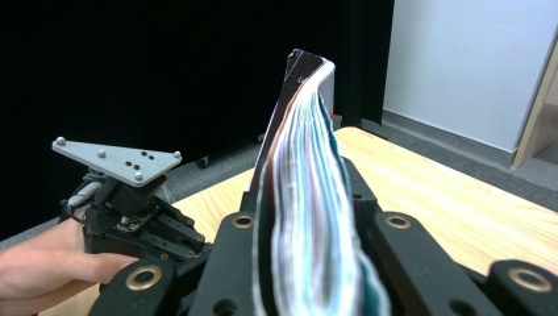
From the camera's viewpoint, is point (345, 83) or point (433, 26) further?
point (345, 83)

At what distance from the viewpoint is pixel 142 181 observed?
21.8 cm

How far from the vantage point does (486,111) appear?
52.35 inches

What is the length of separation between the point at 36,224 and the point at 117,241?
4.427ft

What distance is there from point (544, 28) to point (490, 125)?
0.44 meters

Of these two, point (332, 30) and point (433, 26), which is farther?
point (332, 30)

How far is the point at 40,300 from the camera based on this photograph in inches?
9.39

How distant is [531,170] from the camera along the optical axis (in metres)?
1.30

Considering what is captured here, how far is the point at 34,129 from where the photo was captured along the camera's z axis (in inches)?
41.45

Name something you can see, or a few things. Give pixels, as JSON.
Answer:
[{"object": "magazine", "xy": [303, 198]}]

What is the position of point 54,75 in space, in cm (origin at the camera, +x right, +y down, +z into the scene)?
(-80.2, -29.4, 101.7)

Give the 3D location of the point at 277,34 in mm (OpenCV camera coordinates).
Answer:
(-7, -628, 1460)

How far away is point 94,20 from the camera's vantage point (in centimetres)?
101.3

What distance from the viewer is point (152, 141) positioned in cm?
133.8

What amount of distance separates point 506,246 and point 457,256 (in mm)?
59

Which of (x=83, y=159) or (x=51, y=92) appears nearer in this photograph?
(x=83, y=159)

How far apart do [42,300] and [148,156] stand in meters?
0.15

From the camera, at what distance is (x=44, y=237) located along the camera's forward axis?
233 millimetres
